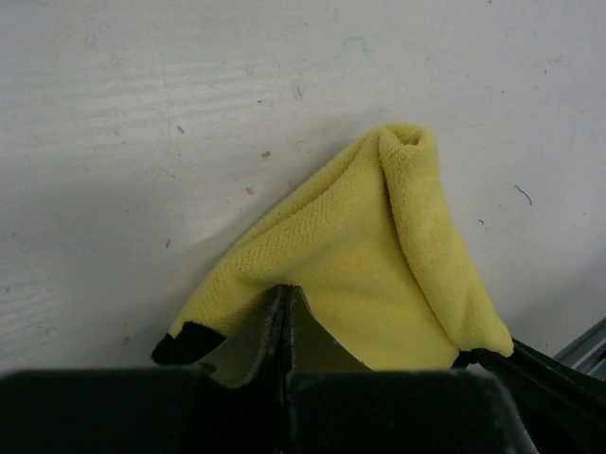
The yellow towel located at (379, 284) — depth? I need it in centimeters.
16.4 cm
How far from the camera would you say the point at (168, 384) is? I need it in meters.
0.032 m
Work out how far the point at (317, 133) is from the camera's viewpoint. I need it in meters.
0.155 m
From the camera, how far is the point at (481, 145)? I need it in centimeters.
20.8 cm
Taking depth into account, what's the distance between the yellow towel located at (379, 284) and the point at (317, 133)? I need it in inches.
2.8 in
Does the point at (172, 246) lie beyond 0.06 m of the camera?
yes
